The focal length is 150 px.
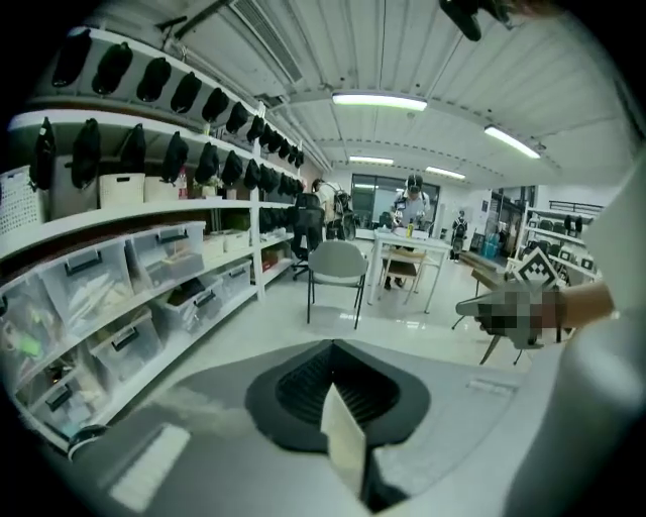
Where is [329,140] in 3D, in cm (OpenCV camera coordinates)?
(8.0, -320.7, 339.2)

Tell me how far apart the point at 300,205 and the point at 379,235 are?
1.004 m

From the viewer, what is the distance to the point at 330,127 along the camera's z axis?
8.938 feet

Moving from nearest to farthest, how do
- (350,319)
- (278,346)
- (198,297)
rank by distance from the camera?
(198,297), (278,346), (350,319)

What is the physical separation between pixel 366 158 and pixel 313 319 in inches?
165.17

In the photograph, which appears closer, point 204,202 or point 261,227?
point 204,202

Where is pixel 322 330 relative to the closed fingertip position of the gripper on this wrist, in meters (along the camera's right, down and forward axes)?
(-0.043, 0.537, 1.139)

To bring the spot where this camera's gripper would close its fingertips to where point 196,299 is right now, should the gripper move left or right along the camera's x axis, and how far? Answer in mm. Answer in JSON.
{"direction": "left", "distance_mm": 802}

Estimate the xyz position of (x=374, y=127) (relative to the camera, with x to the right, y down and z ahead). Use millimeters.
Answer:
(1012, -2821, 2494)

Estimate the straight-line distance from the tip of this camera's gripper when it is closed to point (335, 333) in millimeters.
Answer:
1249

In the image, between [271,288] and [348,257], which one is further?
[271,288]

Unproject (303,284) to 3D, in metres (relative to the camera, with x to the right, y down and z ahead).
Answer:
(-0.312, 0.296, 2.026)

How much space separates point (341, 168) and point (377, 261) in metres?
4.474

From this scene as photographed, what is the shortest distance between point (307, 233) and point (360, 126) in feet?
9.048

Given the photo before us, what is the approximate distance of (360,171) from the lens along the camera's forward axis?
14.927ft

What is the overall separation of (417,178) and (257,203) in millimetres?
1686

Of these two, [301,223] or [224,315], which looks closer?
[224,315]

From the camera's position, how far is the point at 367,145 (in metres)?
3.245

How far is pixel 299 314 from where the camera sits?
4.714ft

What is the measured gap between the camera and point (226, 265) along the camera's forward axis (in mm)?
1198

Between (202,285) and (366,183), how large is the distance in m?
5.197

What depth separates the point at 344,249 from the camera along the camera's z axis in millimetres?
959

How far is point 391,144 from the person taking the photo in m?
3.095

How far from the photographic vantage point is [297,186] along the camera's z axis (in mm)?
1921

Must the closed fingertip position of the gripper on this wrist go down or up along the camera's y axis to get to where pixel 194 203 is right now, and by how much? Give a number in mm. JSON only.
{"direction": "up", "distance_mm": 418}

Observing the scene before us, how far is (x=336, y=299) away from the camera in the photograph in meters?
1.729

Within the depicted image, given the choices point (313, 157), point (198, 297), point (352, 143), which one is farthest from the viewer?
point (313, 157)
